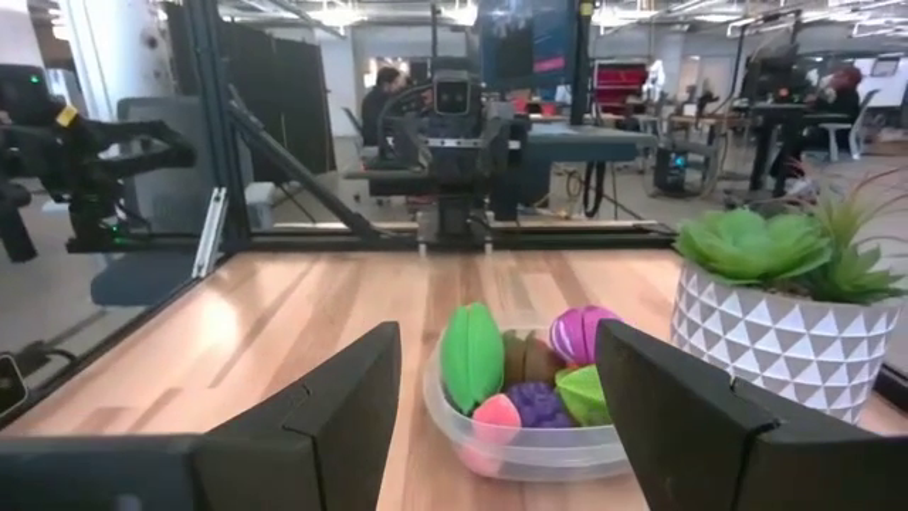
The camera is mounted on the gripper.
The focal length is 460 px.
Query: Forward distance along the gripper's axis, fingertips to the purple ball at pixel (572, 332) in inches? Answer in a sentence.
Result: Along the tool axis, the purple ball at pixel (572, 332) sits beyond the tool tip by 8.0 inches.
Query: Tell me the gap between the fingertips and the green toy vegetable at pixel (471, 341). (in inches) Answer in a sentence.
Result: The gap from the gripper tips to the green toy vegetable at pixel (471, 341) is around 9.4 inches.
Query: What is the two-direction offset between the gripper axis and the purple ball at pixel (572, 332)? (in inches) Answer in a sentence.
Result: The alignment correction needed for the purple ball at pixel (572, 332) in the tool frame is 3.0 inches right and 4.6 inches down.
